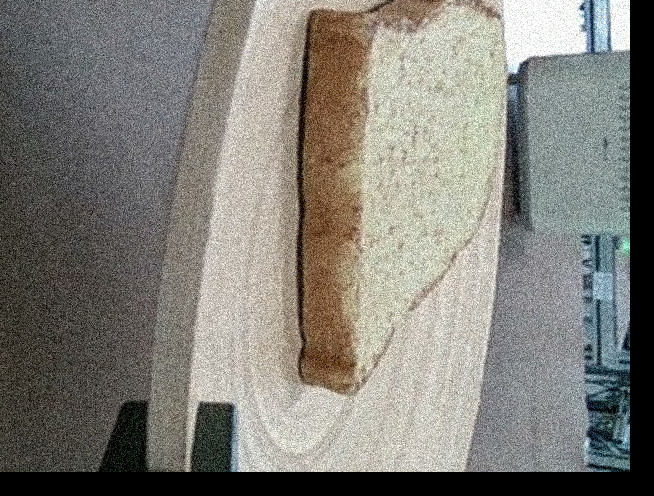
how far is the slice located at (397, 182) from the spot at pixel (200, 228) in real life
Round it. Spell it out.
Thirteen centimetres.
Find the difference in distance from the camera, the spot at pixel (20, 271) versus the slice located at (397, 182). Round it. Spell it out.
Seven centimetres.
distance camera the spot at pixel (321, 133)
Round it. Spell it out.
Twenty-three centimetres.
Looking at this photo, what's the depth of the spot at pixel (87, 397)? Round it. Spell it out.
Thirty-seven centimetres.
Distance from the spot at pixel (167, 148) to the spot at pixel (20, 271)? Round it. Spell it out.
Twelve centimetres.
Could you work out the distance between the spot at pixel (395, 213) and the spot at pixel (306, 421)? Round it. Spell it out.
Seven centimetres.
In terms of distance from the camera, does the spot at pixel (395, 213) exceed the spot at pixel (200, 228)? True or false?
True.
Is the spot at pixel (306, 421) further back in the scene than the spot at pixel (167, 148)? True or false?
False.
